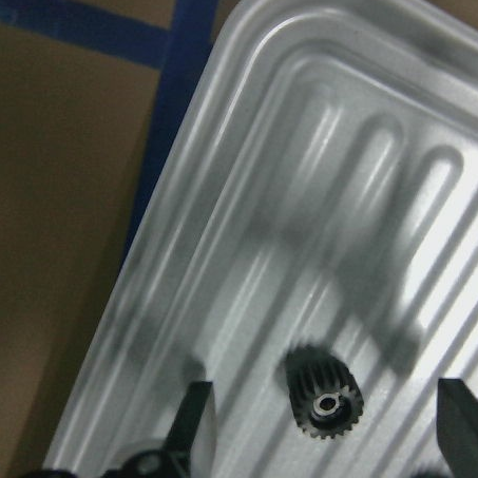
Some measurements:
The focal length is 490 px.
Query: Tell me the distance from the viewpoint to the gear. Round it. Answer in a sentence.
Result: Measured from the camera, the gear is 15 cm away.
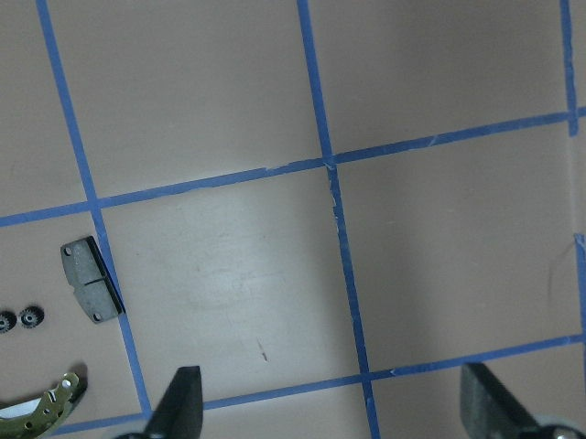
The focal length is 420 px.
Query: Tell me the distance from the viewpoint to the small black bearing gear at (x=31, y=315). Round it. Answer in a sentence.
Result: Measured from the camera, the small black bearing gear at (x=31, y=315) is 44 cm away.
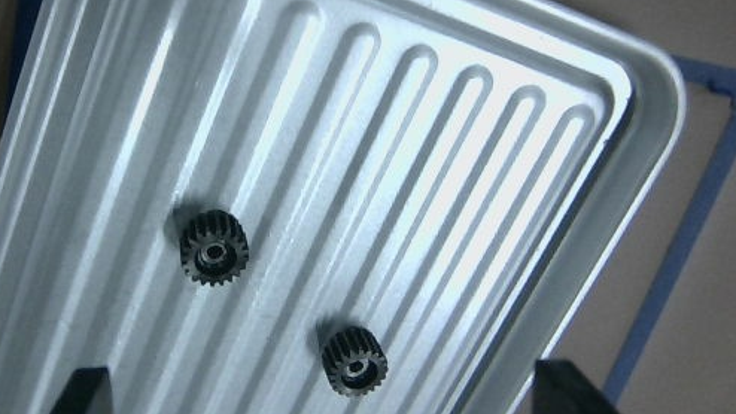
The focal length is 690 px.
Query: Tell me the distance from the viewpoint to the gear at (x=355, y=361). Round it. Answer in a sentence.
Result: Measured from the camera, the gear at (x=355, y=361) is 24 cm away.
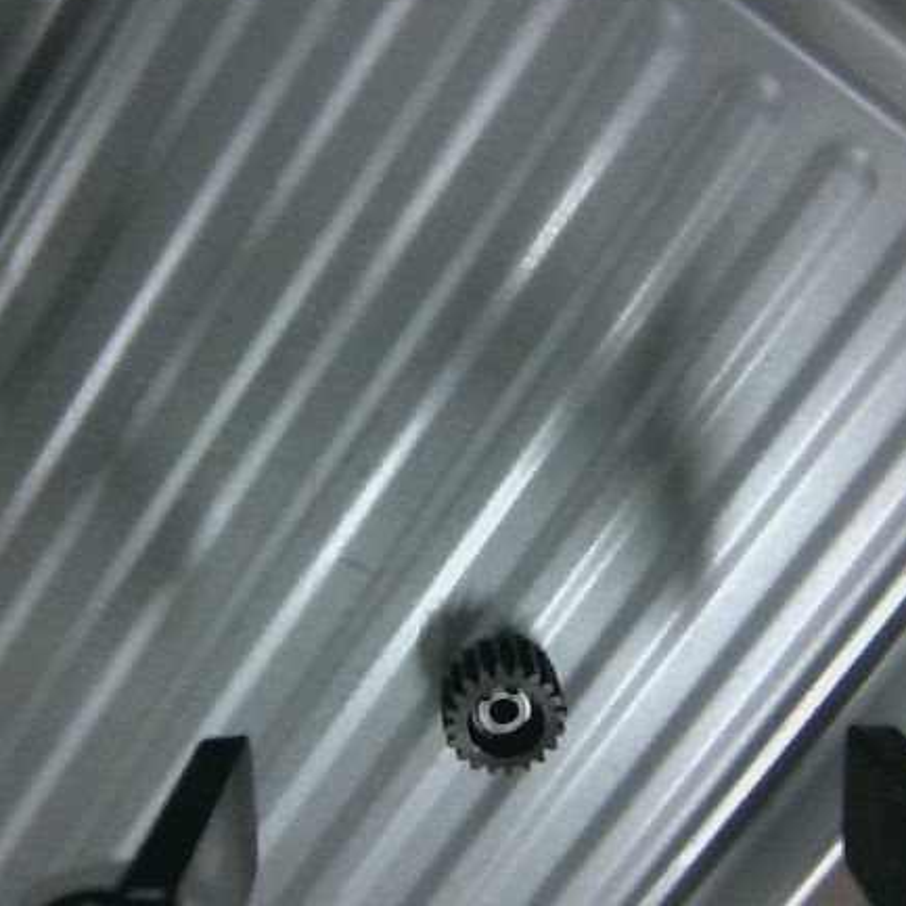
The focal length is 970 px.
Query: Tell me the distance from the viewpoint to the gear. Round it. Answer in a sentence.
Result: Measured from the camera, the gear is 17 cm away.
